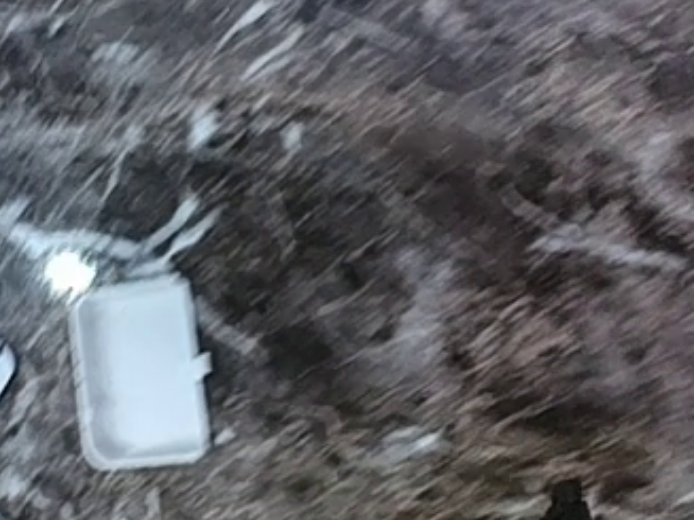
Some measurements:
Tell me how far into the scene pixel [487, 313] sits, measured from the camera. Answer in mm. ~213 millimetres.
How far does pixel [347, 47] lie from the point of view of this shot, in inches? ~9.2 inches.
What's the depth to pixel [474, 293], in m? ~0.214 metres.
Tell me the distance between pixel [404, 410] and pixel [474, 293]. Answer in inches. ~1.6 inches.
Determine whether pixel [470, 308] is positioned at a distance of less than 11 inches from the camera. Yes.
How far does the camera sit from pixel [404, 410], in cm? ~21.0 centimetres.
